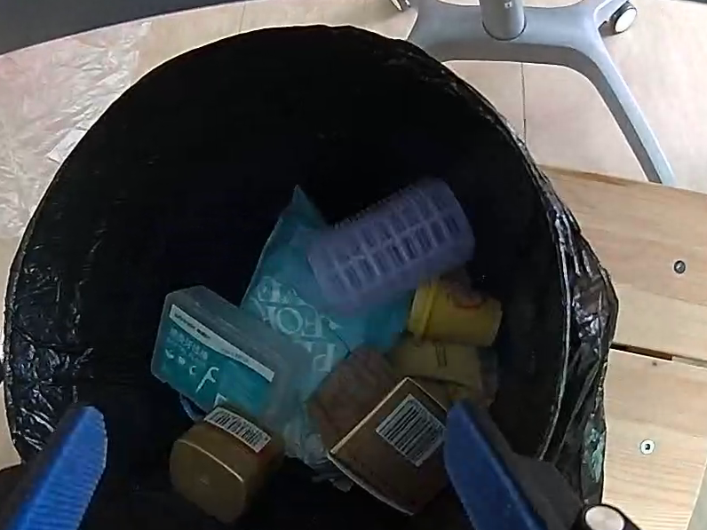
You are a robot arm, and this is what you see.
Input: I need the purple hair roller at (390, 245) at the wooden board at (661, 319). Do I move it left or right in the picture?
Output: right
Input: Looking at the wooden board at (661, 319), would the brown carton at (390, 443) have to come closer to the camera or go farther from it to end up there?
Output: farther
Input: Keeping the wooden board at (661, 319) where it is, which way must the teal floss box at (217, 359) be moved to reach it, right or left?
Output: right
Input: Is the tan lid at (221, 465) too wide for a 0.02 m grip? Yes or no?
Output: yes
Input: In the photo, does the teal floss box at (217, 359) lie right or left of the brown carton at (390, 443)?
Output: left
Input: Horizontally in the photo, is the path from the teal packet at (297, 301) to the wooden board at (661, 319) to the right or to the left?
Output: right
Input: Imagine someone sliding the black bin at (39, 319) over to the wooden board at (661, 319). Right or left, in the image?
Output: right
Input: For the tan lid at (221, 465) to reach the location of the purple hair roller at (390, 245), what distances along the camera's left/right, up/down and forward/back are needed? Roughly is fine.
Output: right by 0.08 m / up by 0.10 m / forward by 0.00 m
